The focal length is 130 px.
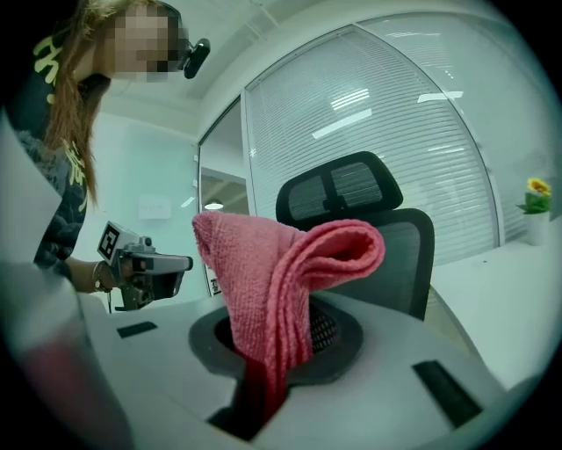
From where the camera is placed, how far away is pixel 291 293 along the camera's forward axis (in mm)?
60

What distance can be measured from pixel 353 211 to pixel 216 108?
5.856 ft

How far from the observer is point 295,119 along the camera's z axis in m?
0.618

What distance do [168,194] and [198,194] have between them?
0.321 meters

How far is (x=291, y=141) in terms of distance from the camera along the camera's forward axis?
637 mm

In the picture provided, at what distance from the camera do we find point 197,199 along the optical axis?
1.297m

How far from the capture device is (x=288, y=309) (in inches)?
2.25

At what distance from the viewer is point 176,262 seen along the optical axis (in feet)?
0.564

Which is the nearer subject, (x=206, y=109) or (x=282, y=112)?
(x=282, y=112)

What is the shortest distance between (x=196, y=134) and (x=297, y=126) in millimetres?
1614

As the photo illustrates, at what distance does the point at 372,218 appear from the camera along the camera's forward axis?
363mm

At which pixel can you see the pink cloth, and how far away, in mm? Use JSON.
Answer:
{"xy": [281, 272], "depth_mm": 62}

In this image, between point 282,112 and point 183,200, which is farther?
point 183,200

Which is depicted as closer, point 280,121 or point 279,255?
point 279,255

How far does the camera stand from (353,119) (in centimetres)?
44.9

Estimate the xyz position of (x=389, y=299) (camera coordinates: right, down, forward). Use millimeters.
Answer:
(301, 215, 281)

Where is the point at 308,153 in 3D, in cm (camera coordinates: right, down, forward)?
(12.6, -32.8, 58.1)

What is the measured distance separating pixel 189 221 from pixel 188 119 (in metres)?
1.511
